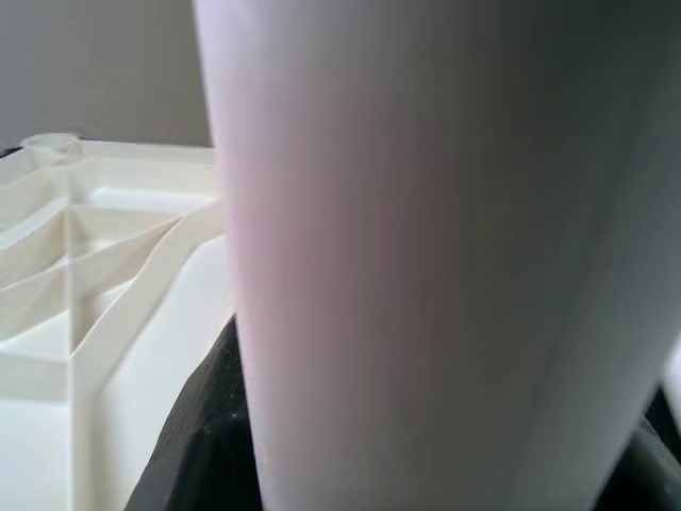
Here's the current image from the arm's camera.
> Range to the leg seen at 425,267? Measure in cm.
5
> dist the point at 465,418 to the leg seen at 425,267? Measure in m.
0.02
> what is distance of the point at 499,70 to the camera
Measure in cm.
4
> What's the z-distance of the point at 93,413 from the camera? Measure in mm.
213
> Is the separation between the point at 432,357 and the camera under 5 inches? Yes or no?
Yes.
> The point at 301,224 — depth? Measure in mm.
54
